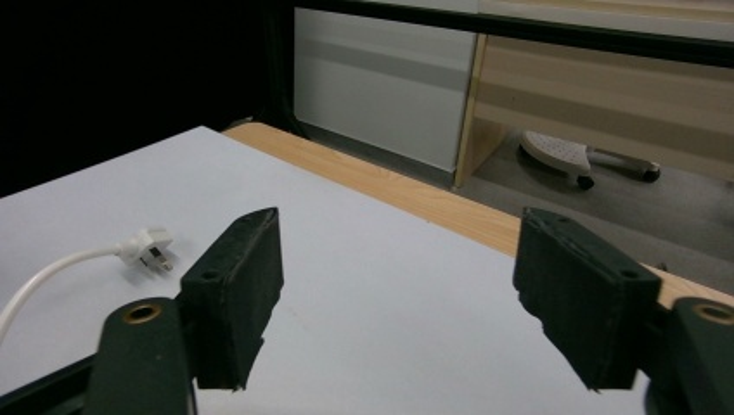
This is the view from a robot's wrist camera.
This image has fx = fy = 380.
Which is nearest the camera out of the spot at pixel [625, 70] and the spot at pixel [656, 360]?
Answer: The spot at pixel [656, 360].
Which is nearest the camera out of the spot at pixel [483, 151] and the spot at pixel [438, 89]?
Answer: The spot at pixel [438, 89].
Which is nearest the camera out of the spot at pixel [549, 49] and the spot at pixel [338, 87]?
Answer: The spot at pixel [549, 49].
